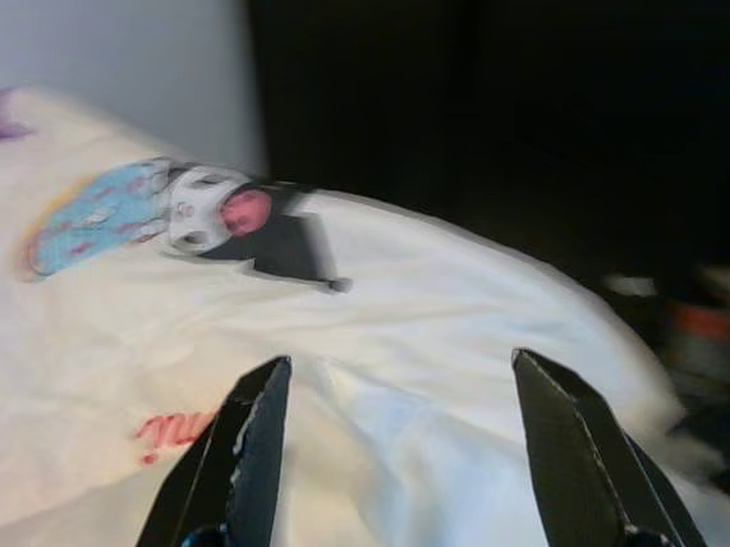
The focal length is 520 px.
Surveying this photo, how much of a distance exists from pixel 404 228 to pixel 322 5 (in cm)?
64.0

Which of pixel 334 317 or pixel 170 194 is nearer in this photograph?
pixel 334 317

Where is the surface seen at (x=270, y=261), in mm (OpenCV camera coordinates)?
(-71, -9, 394)

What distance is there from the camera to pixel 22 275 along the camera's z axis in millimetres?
394

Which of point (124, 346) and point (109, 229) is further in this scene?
point (109, 229)

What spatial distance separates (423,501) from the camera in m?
0.235

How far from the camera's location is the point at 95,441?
0.283 m

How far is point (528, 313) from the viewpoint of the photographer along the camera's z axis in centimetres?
34.6

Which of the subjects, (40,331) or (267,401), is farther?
(40,331)

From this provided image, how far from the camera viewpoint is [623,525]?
66 millimetres

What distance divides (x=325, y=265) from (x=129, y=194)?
0.194m

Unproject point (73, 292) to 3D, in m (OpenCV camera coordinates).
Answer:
(-0.213, 0.014, 0.377)

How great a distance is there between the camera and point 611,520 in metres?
0.069

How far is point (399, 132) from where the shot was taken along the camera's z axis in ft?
3.098

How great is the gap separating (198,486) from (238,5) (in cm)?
105.4

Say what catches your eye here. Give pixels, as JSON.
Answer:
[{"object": "white wall", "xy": [102, 44]}]

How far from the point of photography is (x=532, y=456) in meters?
0.102

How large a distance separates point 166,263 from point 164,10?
670 millimetres
